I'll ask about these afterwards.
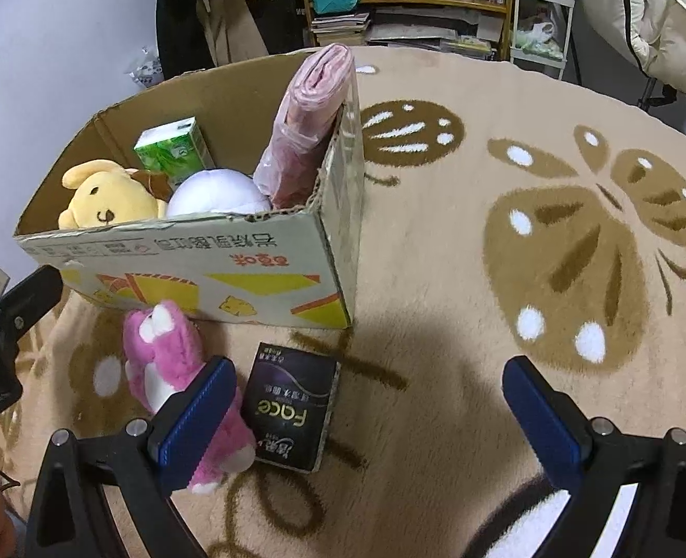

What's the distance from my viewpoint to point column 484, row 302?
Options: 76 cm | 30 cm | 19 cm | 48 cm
19 cm
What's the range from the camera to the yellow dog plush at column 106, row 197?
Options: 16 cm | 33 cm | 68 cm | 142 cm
16 cm
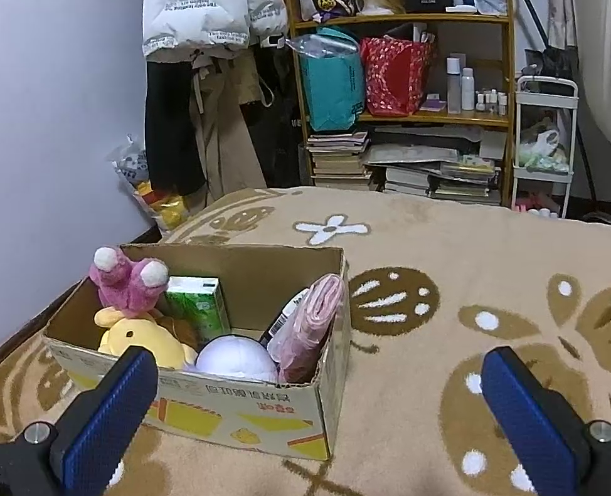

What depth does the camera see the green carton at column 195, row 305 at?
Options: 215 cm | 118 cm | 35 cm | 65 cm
35 cm
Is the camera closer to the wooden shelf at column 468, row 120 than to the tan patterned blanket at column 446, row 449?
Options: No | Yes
No
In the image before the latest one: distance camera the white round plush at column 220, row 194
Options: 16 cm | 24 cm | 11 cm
16 cm
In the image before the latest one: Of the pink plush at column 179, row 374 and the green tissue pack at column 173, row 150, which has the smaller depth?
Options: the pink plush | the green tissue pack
the pink plush
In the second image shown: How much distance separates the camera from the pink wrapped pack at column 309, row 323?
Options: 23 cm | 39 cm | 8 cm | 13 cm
23 cm
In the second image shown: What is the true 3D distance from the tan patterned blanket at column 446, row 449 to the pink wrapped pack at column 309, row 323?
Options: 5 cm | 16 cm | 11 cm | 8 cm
16 cm
